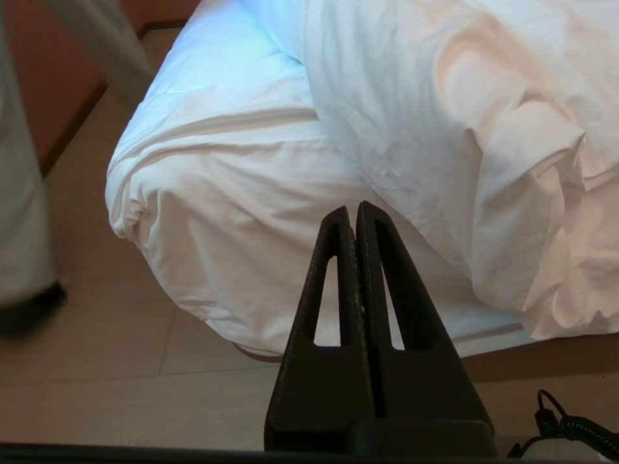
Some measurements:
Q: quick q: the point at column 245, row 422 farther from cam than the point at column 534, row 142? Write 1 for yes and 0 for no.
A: 1
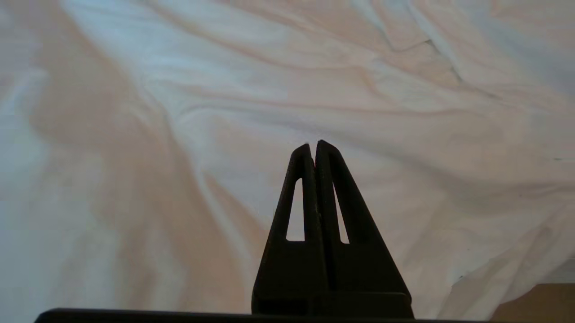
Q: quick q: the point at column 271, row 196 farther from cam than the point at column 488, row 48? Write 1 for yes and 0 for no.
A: 0
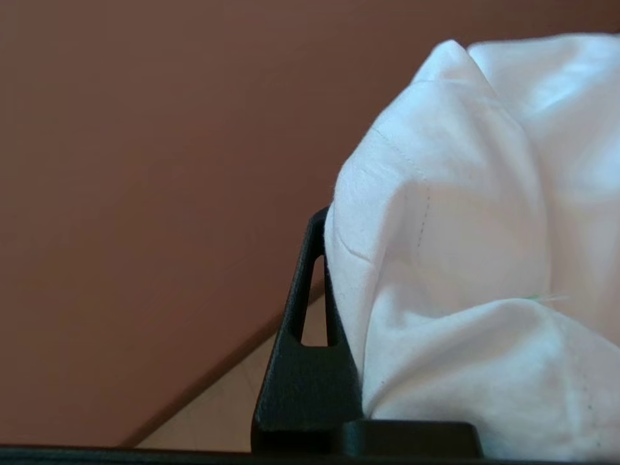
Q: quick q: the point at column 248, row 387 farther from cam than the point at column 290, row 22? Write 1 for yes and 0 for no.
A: 1
